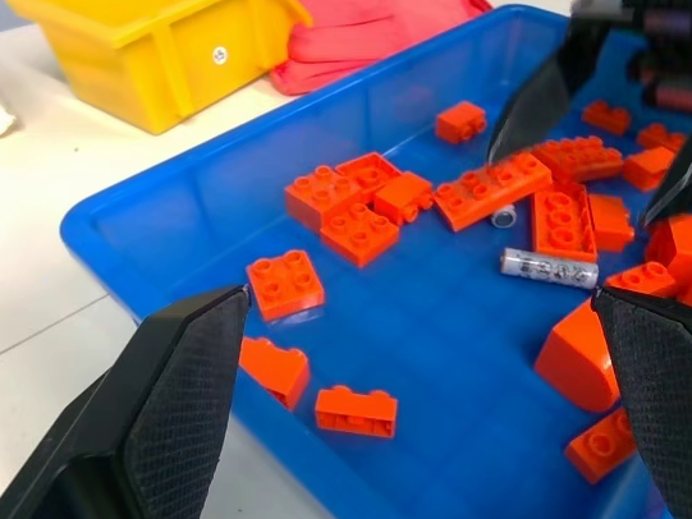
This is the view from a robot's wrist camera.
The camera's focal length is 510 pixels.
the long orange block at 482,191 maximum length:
6 centimetres.
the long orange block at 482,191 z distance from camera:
28 centimetres.
